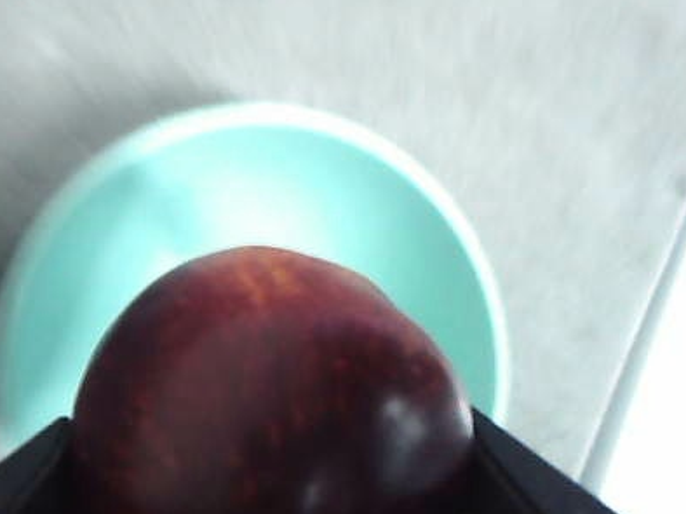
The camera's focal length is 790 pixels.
In this picture, how far from the camera is the bowl seen at column 242, row 194? Answer in inches. ~8.8 inches.
In this picture, how far from the camera is pixel column 636, row 377? Answer in inches. ~11.2 inches.
In this picture, how far from the camera is the plum seen at column 269, row 497? Answer in inches. ~3.8 inches.
In this picture, how far from the camera is pixel column 68, row 500? Answer in inches. ~4.3 inches.
In this picture, how far from the camera is pixel column 641, row 460? Answer in inches. ~11.0 inches.
